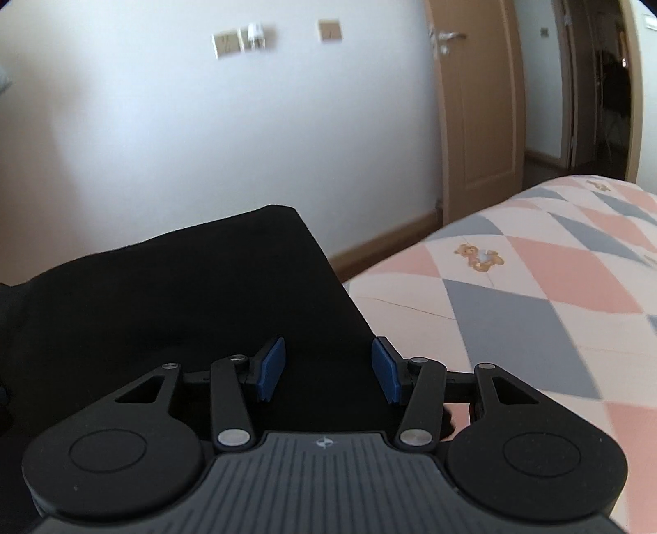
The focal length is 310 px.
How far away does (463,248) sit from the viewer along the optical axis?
0.395 meters

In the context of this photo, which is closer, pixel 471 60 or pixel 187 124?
pixel 187 124

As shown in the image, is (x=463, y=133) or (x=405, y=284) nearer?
(x=405, y=284)

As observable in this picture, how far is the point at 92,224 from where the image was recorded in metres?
0.809

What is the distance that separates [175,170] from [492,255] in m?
0.951

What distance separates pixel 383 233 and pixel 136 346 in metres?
1.413

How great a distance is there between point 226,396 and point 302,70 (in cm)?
113.8

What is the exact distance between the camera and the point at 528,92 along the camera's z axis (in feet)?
6.463

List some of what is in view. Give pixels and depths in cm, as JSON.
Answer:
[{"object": "bed", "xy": [534, 296], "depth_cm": 29.5}]

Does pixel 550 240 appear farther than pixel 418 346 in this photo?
Yes

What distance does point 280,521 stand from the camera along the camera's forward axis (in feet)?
0.116

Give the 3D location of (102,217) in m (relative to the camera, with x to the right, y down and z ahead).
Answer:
(-0.758, -0.213, 0.822)

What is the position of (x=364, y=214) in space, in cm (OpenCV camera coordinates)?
(16.4, -29.6, 135.3)

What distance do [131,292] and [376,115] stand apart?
4.095 feet

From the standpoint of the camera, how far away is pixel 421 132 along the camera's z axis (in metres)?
1.274

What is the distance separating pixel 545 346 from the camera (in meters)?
0.244

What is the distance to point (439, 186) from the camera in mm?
1496

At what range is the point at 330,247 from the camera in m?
1.357
